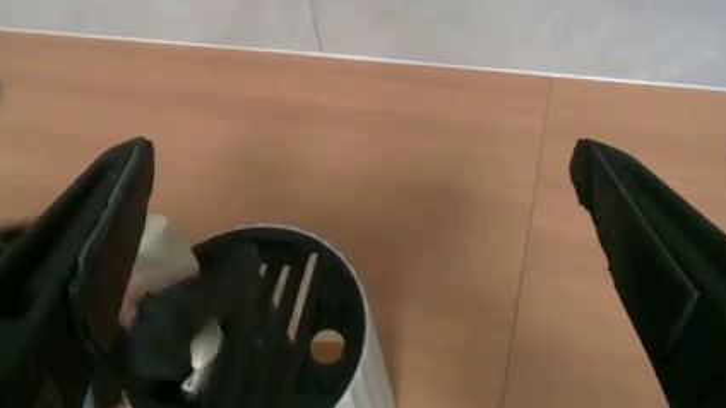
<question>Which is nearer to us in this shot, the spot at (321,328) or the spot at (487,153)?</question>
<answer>The spot at (321,328).</answer>
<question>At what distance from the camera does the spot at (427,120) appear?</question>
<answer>0.681 m.</answer>
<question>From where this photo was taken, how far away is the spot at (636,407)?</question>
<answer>0.486 m.</answer>
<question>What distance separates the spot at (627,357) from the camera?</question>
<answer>0.509 m.</answer>
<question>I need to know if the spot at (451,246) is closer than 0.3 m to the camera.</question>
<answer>No.</answer>
